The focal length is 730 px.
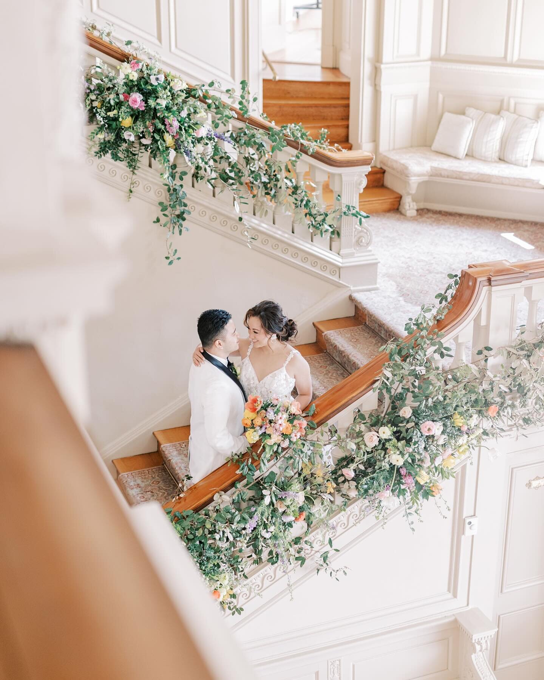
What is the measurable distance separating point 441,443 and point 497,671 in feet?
7.92

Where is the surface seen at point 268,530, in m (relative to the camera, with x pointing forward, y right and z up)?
(3.53, -0.02, -0.92)

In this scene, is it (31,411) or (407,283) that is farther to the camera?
(407,283)

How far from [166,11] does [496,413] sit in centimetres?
394

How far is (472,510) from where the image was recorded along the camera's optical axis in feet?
14.1

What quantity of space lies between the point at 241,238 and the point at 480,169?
3.17 metres

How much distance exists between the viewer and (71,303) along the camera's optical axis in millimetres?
399

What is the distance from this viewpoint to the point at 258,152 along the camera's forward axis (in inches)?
186

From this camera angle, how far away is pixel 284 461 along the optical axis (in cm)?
350

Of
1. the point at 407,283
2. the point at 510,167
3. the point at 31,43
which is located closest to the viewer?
the point at 31,43

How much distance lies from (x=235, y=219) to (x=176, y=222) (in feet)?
1.37

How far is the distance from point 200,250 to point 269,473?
6.13 feet

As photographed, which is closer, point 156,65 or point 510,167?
point 156,65

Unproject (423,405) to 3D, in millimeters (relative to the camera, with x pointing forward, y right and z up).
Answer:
(3545, 738, -320)

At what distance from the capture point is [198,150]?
14.8 feet

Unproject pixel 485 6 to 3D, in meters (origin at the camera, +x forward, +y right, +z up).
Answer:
(7.08, 2.08, 3.25)

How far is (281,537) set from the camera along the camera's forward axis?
3576mm

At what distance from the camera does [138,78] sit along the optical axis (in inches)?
170

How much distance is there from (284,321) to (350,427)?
2.29ft

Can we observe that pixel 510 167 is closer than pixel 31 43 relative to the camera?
No

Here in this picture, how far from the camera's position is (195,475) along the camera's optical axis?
13.4 ft

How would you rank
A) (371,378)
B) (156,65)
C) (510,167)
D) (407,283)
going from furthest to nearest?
(510,167) → (407,283) → (156,65) → (371,378)

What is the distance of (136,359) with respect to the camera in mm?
4945
